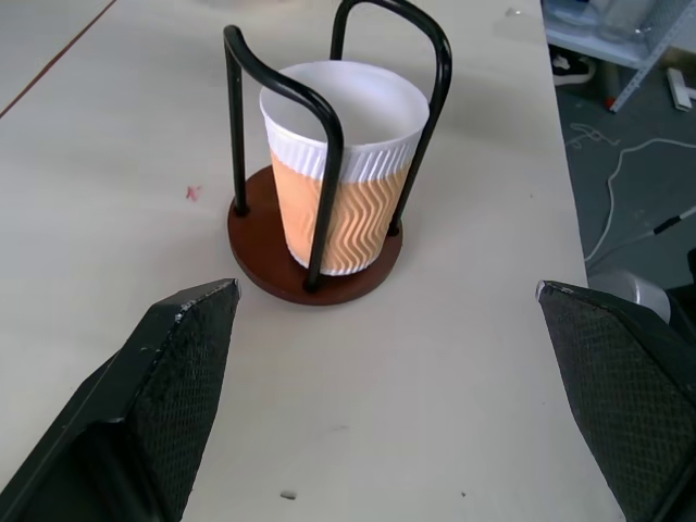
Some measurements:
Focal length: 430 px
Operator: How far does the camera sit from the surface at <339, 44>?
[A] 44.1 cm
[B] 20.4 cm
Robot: B
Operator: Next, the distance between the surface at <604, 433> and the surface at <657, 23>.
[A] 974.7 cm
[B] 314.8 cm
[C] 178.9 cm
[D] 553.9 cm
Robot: C
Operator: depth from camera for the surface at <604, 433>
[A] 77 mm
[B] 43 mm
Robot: A
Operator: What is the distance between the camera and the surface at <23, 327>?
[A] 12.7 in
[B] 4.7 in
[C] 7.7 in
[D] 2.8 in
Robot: C
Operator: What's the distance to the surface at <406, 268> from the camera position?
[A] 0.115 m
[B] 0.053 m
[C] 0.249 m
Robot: C
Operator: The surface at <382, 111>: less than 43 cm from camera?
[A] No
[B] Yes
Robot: B
